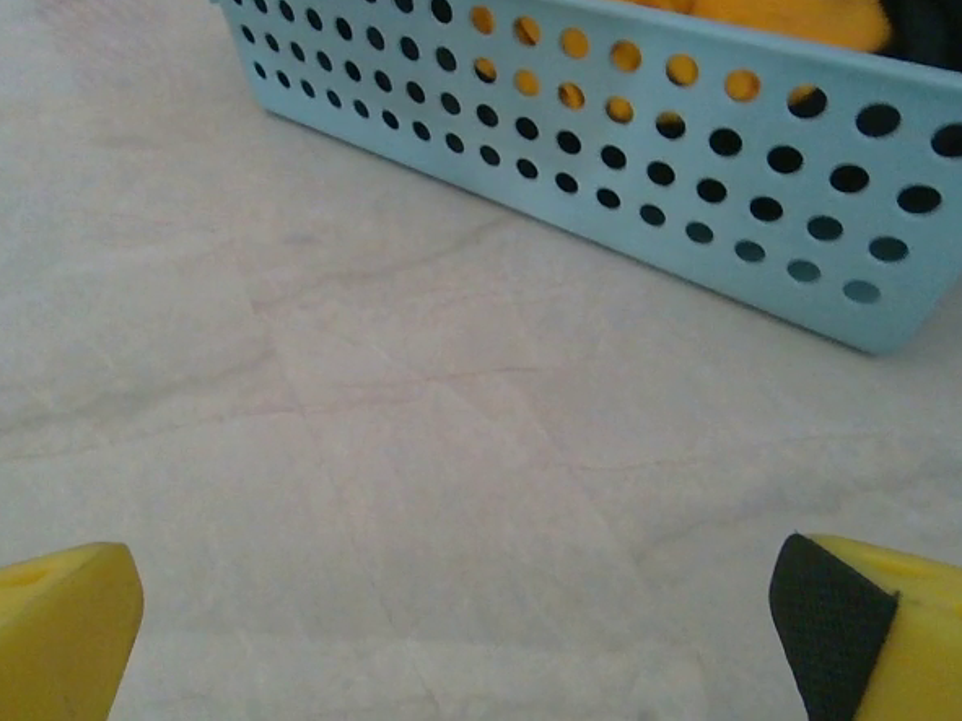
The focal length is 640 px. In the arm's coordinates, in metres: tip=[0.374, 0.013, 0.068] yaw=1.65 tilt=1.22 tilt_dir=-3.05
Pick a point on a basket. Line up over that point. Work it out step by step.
Basket: pixel (585, 135)
Spot straight below the gripper: (468, 681)
Error right in the image ~ 0.040 m
Error up in the image ~ 0.136 m
Image right, in the arm's axes = (cos(yaw), sin(yaw)) = (cos(1.65), sin(1.65)) = (-0.079, 0.997)
Image up, in the arm's axes = (-sin(yaw), cos(yaw)) = (-0.997, -0.079)
Move = error right * image right + error up * image up = 0.040 * (-0.079, 0.997) + 0.136 * (-0.997, -0.079) = (-0.139, 0.029) m
New position = tip + move = (0.374, 0.013) + (-0.139, 0.029) = (0.235, 0.042) m
Length of the move = sqrt((-0.139)**2 + 0.029**2) = 0.142 m
Lined up before the move (within 0.02 m)? 0.142 >= 0.02, so no
